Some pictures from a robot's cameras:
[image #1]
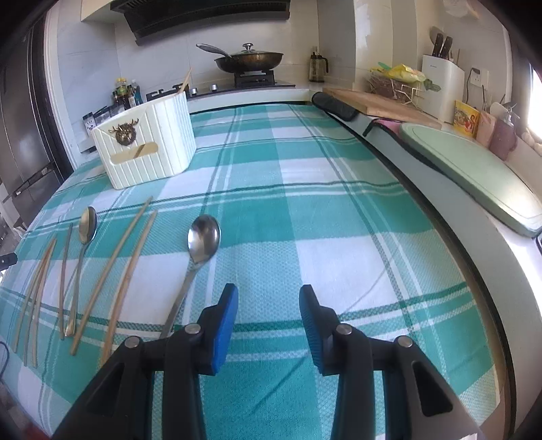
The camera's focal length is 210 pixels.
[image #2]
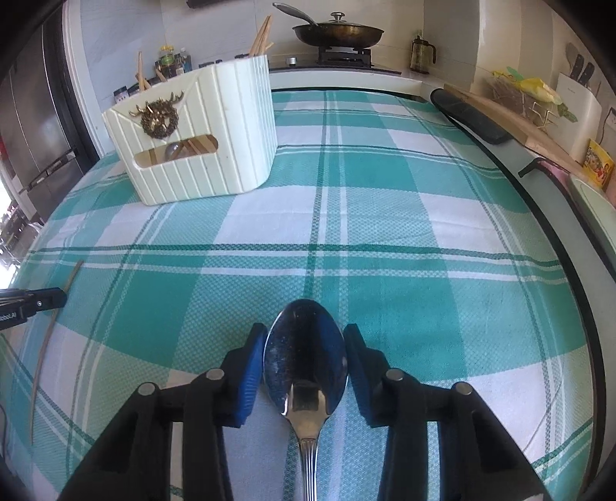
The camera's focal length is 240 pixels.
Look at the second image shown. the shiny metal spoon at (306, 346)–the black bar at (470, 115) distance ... 455 mm.
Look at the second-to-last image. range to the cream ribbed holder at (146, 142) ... 254 mm.
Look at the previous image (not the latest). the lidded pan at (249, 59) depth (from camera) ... 640 mm.
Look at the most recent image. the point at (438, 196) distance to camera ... 201 mm.
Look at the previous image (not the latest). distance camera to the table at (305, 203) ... 232 mm.
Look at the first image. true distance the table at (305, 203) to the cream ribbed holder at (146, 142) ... 250 mm.
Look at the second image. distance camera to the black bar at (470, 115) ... 276 mm.
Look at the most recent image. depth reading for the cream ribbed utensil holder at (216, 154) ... 178 mm.
